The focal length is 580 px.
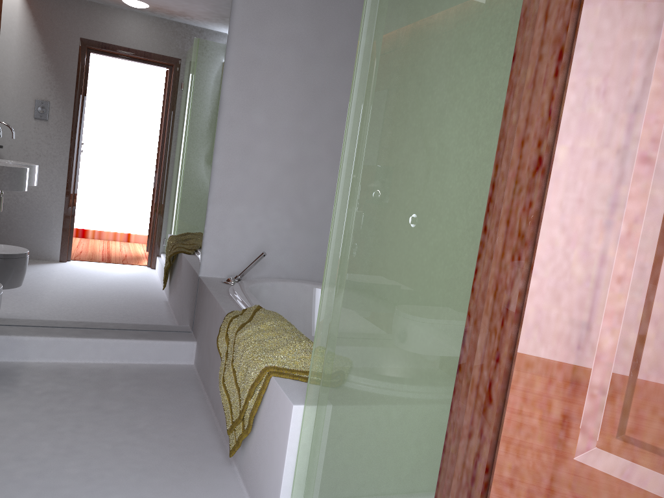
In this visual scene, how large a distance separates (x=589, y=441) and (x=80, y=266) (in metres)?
2.85

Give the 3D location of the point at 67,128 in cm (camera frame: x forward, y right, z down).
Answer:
(286, -131, -60)

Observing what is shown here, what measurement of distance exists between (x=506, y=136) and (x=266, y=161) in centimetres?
257

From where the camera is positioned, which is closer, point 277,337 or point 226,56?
point 277,337

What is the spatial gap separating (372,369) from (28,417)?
1636mm

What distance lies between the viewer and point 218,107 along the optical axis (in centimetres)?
311

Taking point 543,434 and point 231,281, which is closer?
point 543,434

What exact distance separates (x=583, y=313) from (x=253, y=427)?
1536 mm

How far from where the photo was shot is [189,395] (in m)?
2.69

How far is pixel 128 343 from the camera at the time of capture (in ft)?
9.78

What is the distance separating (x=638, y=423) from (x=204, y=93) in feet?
9.38

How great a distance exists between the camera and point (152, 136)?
3.01 m

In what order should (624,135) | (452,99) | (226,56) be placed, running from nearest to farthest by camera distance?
(624,135) → (452,99) → (226,56)

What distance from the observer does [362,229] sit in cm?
144

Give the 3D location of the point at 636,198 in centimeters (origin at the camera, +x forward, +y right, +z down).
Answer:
(59, 31, -5)

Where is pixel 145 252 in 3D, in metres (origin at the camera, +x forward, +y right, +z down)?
(3.09, -1.00, 0.02)

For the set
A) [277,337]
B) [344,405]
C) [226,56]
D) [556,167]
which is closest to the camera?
[556,167]

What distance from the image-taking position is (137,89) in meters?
2.95

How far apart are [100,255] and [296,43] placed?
1.57 m

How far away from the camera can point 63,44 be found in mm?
2794

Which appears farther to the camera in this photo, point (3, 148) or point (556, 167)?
point (3, 148)

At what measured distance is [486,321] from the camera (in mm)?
758

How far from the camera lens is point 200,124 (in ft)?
10.1
